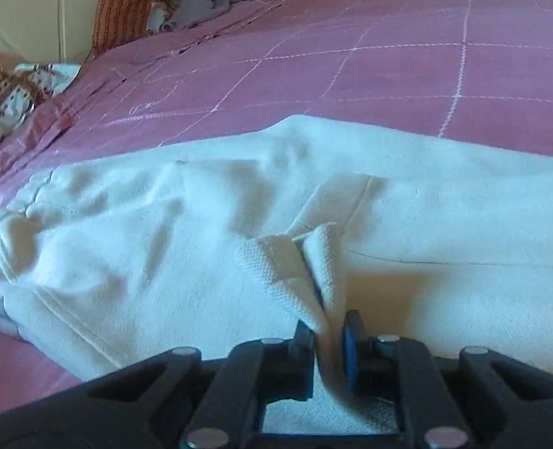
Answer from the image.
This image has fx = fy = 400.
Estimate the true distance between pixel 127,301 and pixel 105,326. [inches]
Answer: ~0.9 inches
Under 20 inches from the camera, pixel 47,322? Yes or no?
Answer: yes
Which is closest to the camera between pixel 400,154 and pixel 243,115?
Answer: pixel 400,154
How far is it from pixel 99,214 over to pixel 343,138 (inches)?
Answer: ~9.0 inches
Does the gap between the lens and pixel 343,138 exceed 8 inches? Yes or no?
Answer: yes
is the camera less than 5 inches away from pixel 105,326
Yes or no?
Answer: no
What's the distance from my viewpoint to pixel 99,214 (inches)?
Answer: ~13.9 inches
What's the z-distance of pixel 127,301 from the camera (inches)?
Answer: ~9.7 inches
